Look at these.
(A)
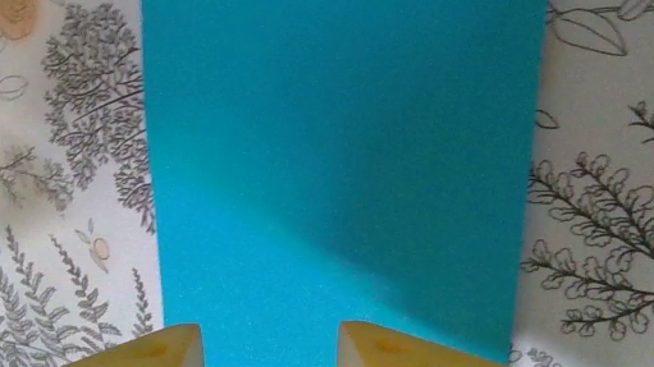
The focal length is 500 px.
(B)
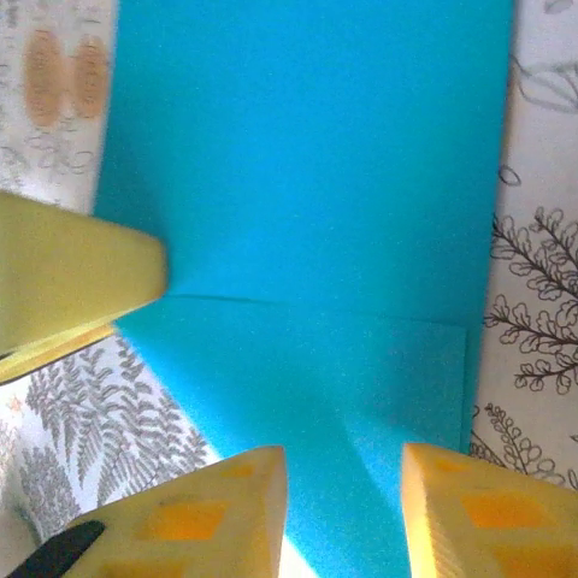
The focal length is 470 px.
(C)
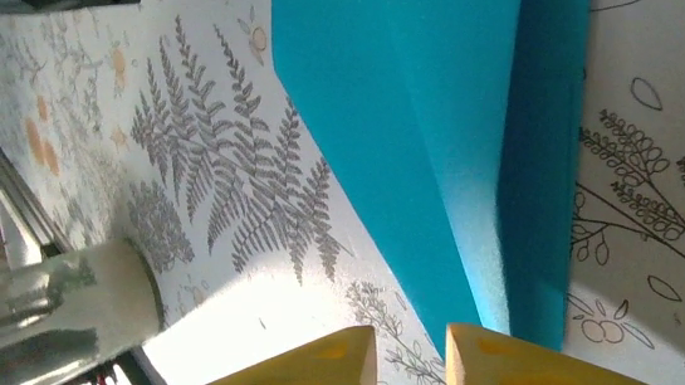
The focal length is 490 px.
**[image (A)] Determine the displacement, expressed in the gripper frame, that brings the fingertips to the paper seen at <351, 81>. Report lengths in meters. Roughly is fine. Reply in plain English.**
The fingertips will meet the paper seen at <351, 81> after a gripper-frame move of 0.02 metres right, 0.04 metres up and 0.04 metres forward.

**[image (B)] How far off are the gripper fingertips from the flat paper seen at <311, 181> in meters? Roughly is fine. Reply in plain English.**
The gap from the gripper tips to the flat paper seen at <311, 181> is around 0.06 metres.

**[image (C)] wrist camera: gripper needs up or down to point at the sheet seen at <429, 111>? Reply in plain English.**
In the gripper's camera frame, the direction toward the sheet seen at <429, 111> is up.

